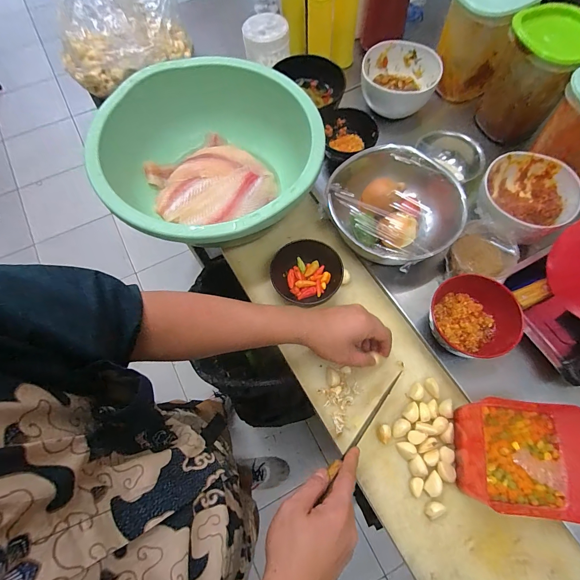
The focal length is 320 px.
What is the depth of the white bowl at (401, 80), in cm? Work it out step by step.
Edges: (360, 75), (442, 75)
Real span ≈ 16.5 cm
Span in the image = 442 - 360 = 82 px
Distance from the camera = focal length × real span / span in the image = 320 × 16.5 / 82 = 64.4 cm
